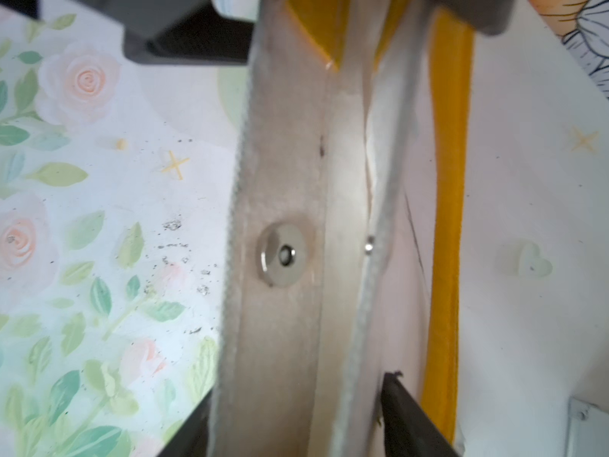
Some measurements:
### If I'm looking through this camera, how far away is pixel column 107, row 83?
293 millimetres

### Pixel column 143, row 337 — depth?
248 millimetres

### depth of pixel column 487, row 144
273 millimetres

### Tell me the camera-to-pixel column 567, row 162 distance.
269 millimetres

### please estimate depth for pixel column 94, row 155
279 millimetres

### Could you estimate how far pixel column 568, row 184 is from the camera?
265 millimetres

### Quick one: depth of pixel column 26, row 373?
248 millimetres

